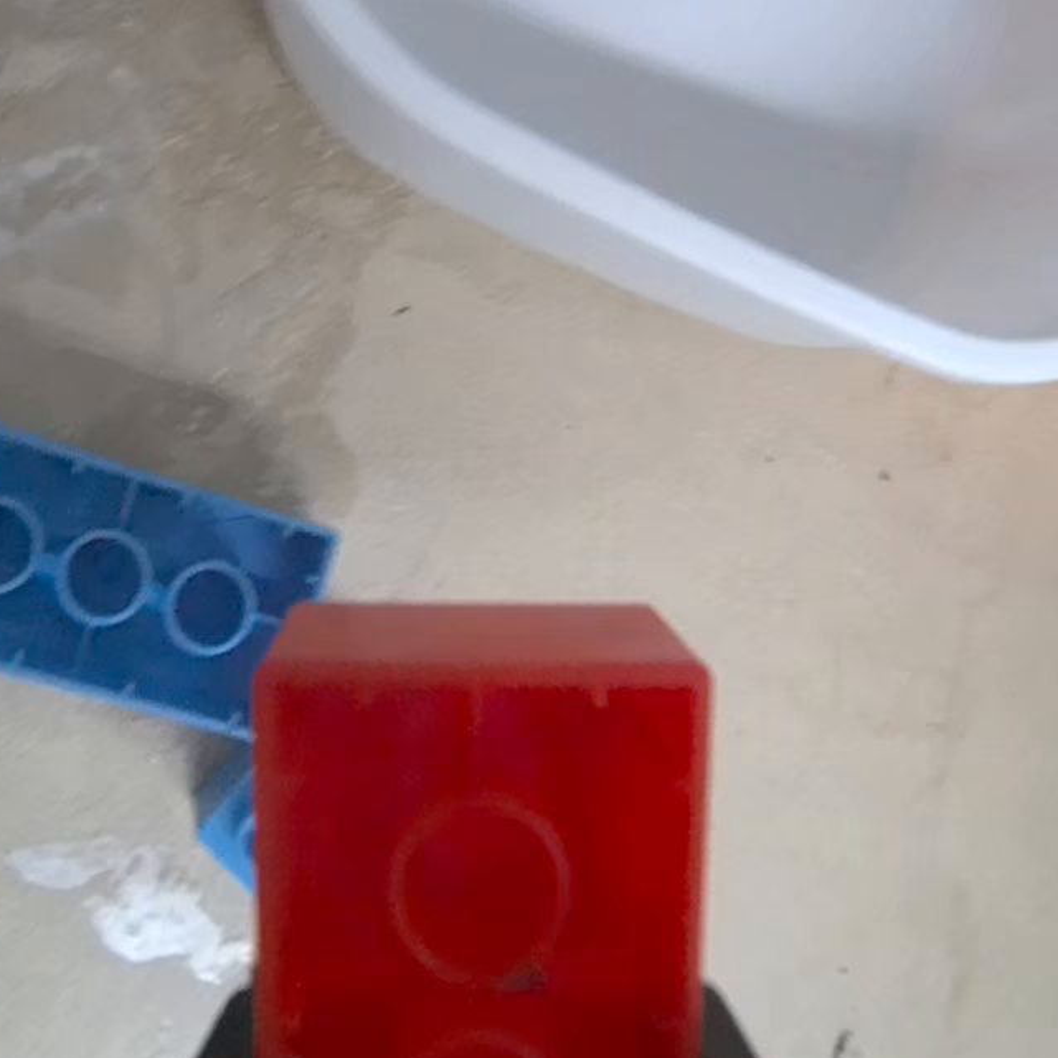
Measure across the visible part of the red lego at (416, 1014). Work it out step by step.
True size ~ 3.1 cm
Edge pixels: (258, 1014), (702, 1014)
Apparent size = 702 - 258 = 444 px
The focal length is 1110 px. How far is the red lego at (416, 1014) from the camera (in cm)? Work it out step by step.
Distance = focal length * true size / apparent size = 1110 * 3.1 / 444 = 7.8 cm
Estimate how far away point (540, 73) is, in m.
0.207
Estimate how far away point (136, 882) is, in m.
0.183
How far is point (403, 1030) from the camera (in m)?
0.076
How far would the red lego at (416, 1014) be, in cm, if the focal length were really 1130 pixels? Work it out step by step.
Distance = focal length * true size / apparent size = 1130 * 3.1 / 444 = 7.9 cm
